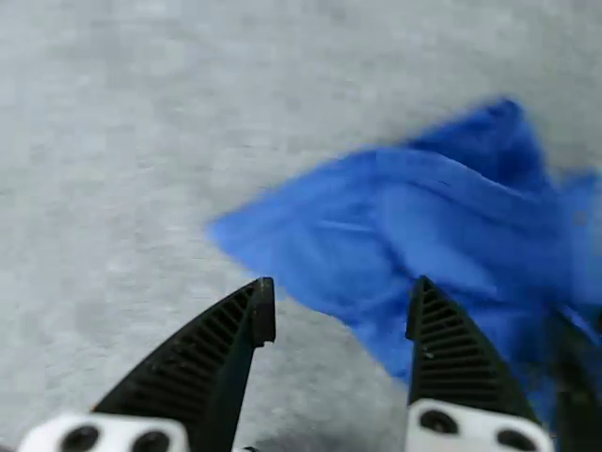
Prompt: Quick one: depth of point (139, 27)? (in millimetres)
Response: 194

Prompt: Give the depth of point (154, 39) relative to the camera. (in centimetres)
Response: 19.6

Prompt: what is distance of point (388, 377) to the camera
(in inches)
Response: 10.2

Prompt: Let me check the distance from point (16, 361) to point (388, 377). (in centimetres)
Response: 22.3

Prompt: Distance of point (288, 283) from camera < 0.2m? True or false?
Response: False

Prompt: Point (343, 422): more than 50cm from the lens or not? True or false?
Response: False

